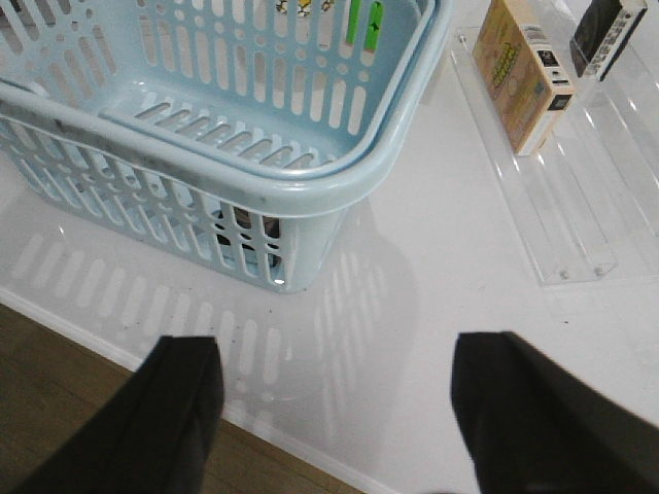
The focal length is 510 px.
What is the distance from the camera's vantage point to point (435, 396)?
14.85 inches

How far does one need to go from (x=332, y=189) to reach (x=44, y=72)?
12.02 inches

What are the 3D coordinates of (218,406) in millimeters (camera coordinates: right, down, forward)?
(-23, 36, 109)

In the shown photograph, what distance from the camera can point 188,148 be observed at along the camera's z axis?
0.244 m

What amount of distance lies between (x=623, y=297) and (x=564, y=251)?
5.9 cm

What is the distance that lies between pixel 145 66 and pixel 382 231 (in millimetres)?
282

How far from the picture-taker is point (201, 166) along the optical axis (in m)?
0.239

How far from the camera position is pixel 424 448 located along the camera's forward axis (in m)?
0.357

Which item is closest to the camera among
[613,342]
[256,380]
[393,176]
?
[256,380]

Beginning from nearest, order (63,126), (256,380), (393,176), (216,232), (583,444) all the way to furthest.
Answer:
(583,444), (63,126), (216,232), (256,380), (393,176)

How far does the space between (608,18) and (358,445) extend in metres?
0.396

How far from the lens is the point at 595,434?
0.240 ft

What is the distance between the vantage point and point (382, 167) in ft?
0.837

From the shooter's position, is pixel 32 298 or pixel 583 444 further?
pixel 32 298

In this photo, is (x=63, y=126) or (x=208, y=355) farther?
(x=63, y=126)

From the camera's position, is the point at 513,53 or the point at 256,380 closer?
the point at 256,380

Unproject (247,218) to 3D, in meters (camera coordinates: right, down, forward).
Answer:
(-0.048, -0.010, 0.312)

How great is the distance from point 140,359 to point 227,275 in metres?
0.090

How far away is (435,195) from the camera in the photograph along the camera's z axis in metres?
0.478

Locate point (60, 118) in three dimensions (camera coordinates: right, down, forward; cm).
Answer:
(-12.9, -5.6, 24.7)

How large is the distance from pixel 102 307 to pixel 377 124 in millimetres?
264

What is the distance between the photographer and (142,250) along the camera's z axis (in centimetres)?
42.1

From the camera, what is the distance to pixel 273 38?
422 millimetres
